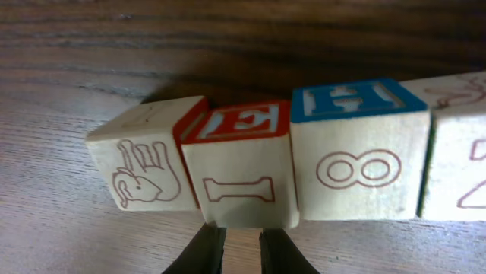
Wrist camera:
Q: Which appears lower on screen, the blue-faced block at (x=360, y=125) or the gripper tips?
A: The gripper tips are lower in the photo.
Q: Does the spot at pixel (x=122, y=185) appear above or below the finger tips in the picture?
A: The spot at pixel (x=122, y=185) appears above the finger tips in the picture.
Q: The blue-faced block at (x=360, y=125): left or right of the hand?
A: To center on the blue-faced block at (x=360, y=125), the arm must translate right.
